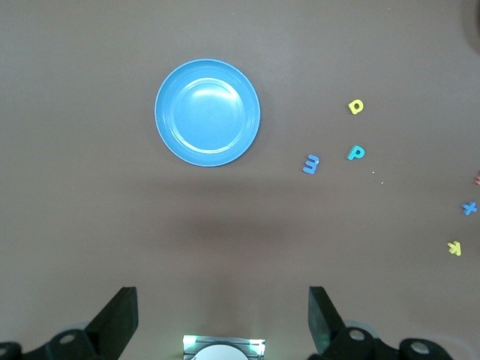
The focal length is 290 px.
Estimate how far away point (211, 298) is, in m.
0.66
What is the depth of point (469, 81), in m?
0.56
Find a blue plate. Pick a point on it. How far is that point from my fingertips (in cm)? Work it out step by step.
Where the fingertips would meet: pixel (224, 293), depth ≈ 16.4 cm
Blue plate: pixel (207, 105), depth ≈ 56.1 cm
Ahead = object depth - fingertip depth = 56.1 - 16.4 = 39.7 cm
Right of the fingertips ≈ -5.7 cm
Down from the fingertips ≈ -21.3 cm
Total distance = √(ahead² + right² + down²) = √(39.7² + (-5.7)² + (-21.3)²) = 45.4 cm
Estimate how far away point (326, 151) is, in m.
0.59
